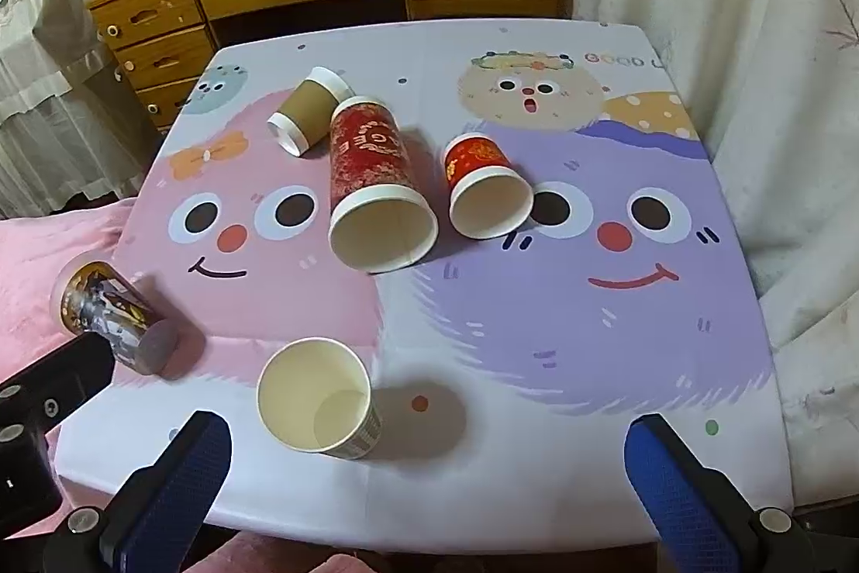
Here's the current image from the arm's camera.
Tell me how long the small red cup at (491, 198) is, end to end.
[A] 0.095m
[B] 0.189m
A
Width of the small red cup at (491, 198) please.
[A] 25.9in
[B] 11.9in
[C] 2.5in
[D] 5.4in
C
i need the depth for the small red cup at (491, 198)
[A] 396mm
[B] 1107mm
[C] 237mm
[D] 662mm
A
